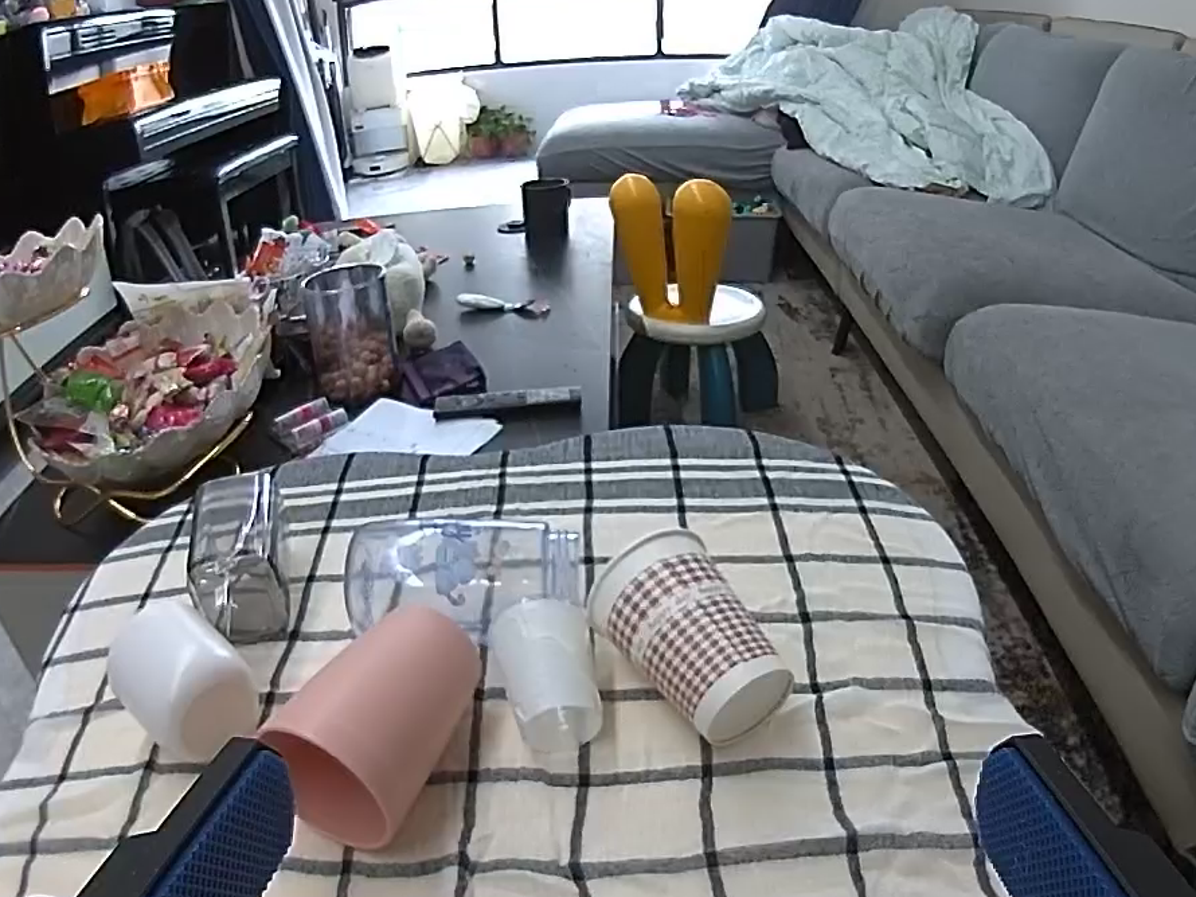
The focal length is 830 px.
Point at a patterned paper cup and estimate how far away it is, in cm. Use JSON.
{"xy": [663, 600], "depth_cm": 38.8}
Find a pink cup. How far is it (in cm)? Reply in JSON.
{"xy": [364, 733], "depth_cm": 32.0}
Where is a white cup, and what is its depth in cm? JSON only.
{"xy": [178, 678], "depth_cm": 34.8}
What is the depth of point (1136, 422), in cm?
78.8
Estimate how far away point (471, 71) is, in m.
4.16
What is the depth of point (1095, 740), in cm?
89.7
